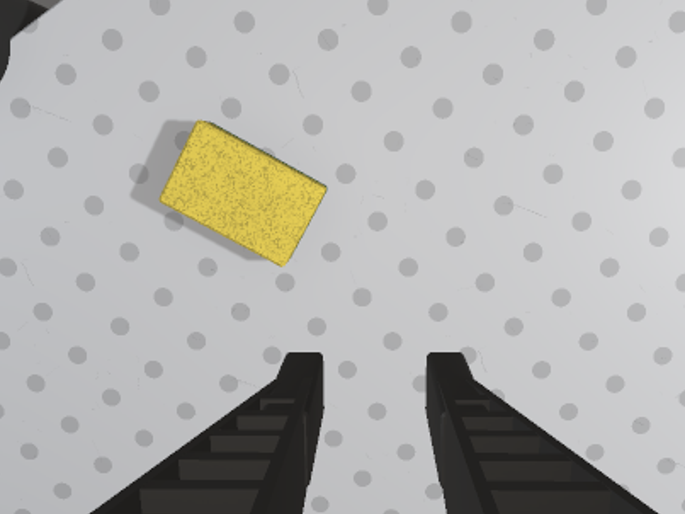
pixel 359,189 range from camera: 34.0 cm
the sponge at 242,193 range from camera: 32.1 cm
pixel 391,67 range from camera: 32.3 cm
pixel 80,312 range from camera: 36.9 cm
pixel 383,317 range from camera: 35.7 cm
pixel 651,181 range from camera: 32.6 cm
